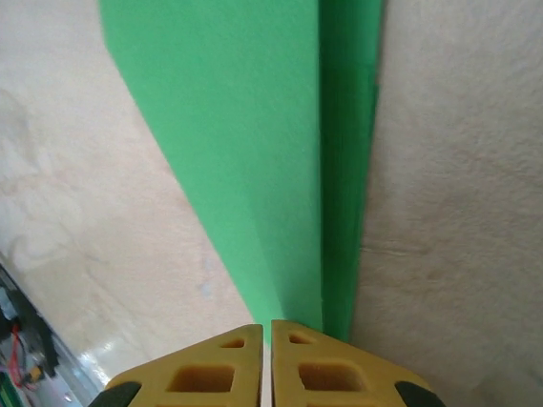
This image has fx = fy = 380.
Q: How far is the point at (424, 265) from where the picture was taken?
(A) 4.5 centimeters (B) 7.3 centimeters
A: (B) 7.3 centimeters
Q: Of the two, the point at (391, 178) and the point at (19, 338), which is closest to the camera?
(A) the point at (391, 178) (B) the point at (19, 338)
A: (A) the point at (391, 178)
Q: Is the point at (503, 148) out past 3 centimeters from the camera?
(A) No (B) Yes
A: (B) Yes
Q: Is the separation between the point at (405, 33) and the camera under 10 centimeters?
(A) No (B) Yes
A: (B) Yes
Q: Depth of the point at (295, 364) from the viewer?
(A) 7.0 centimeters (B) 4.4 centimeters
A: (A) 7.0 centimeters
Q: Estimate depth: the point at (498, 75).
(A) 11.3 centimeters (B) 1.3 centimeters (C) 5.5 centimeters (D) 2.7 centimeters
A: (C) 5.5 centimeters
